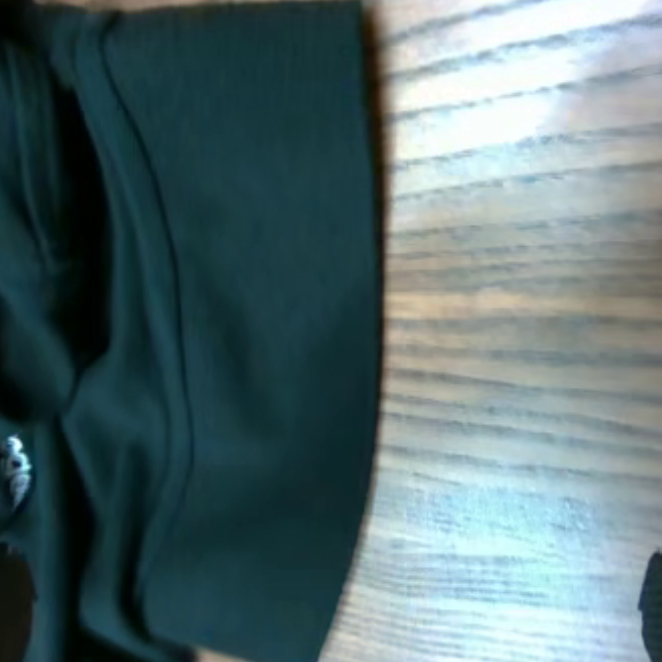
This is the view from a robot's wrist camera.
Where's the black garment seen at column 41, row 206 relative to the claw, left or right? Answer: Left, that's it.
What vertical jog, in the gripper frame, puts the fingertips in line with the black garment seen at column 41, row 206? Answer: Move 3.7cm up.
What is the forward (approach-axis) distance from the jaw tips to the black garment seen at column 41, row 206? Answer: It's 7.9cm.
